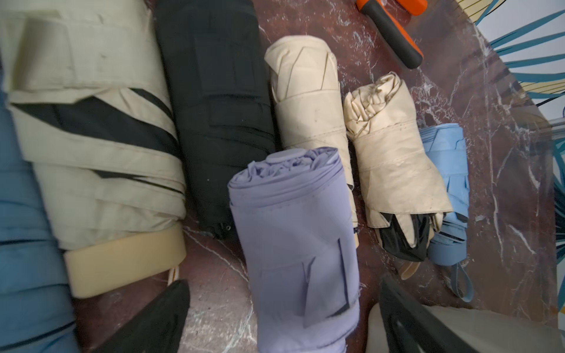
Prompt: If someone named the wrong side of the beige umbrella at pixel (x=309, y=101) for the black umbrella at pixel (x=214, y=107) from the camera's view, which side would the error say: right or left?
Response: right

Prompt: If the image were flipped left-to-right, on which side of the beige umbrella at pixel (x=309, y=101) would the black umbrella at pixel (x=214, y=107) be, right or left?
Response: right

